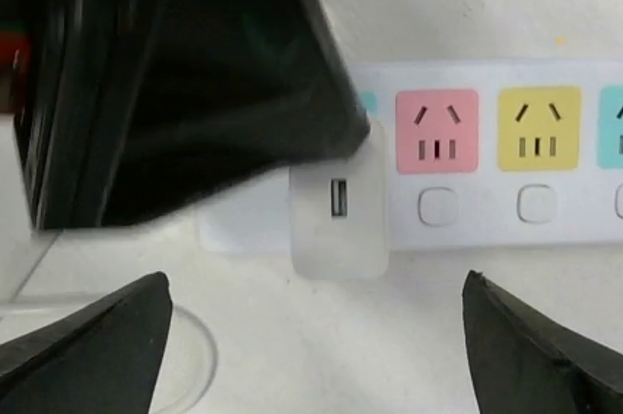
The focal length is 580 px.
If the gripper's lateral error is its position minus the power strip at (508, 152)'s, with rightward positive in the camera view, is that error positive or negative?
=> negative
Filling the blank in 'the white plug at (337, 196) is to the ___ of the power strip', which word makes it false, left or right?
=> right
